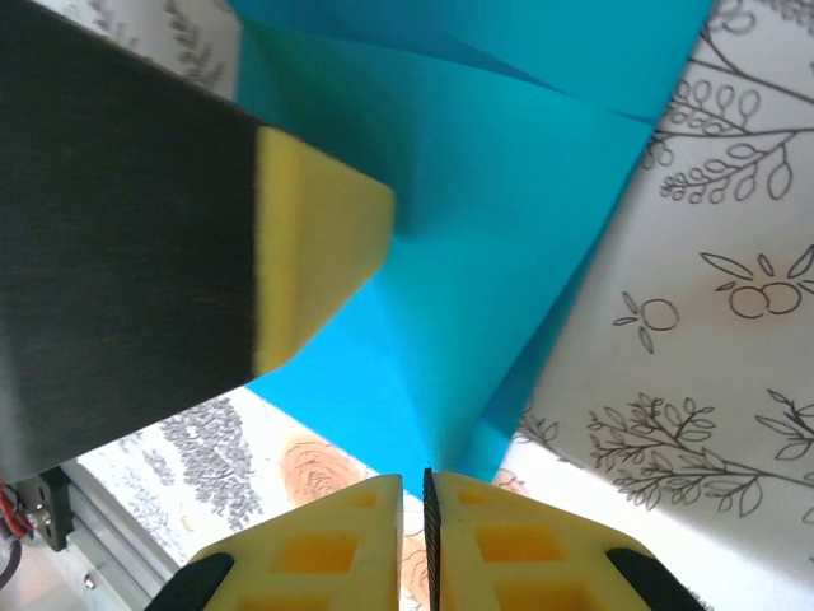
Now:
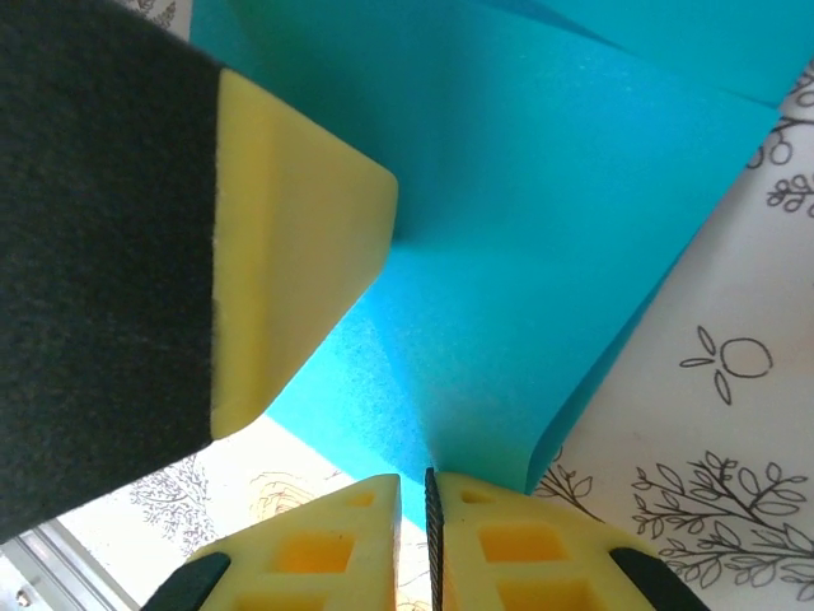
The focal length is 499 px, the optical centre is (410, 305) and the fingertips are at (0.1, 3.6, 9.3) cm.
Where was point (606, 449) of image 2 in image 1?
[565, 398]
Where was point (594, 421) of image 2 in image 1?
[554, 375]
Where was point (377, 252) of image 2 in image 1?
[376, 244]
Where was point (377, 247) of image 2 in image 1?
[379, 242]
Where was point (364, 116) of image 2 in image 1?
[366, 140]
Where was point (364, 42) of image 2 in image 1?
[364, 84]
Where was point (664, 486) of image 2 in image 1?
[611, 426]
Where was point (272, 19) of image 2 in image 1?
[296, 69]
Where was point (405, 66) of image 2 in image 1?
[394, 101]
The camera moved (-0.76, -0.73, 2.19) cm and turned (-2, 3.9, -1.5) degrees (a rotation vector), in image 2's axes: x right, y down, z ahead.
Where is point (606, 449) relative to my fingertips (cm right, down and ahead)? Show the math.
In image 1: (565, 398)
Lens distortion: small
Without the rotation = (565, 398) rotated by (2, -3.9, 1.5) degrees = (525, 382)
Disparity in x = 525 − 606 = -81 px
Pixels from centre = 525 − 410 = 115 px
Depth = (focal length × move right − pixels from centre × move ahead) / disparity = (499 × (-0.76) − 115 × 2.19) / (-81) = (-379.24 − 251.85) / (-81) = -631.09 / (-81) = 7.8 cm
Right of the camera = (x − centre x) × depth / focal length = (606 − 410) × 7.8 / 499 = 3.1 cm
Down from the camera = (y − centre y) × depth / focal length = (449 − 305) × 7.8 / 499 = 2.3 cm
From the fingertips = (right, down, depth) − fingertips = (3.1, 2.3, 7.8) − (0.1, 3.6, 9.3) = (3.0, -1.3, -1.5) cm
Is that point where the fingertips would close? maybe
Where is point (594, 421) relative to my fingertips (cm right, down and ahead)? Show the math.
In image 1: (554, 375)
Lens distortion: small
Without the rotation = (554, 375) rotated by (2, -3.9, 1.5) degrees = (516, 360)
Disparity in x = 516 − 594 = -78 px
Pixels from centre = 516 − 410 = 106 px
Depth = (focal length × move right − pixels from centre × move ahead) / disparity = (499 × (-0.76) − 106 × 2.19) / (-78) = (-379.24 − 232.14) / (-78) = -611.38 / (-78) = 7.8 cm
Right of the camera = (x − centre x) × depth / focal length = (594 − 410) × 7.8 / 499 = 2.9 cm
Down from the camera = (y − centre y) × depth / focal length = (421 − 305) × 7.8 / 499 = 1.8 cm
From the fingertips = (right, down, depth) − fingertips = (2.9, 1.8, 7.8) − (0.1, 3.6, 9.3) = (2.8, -1.8, -1.5) cm
Is that point where the fingertips would close? no
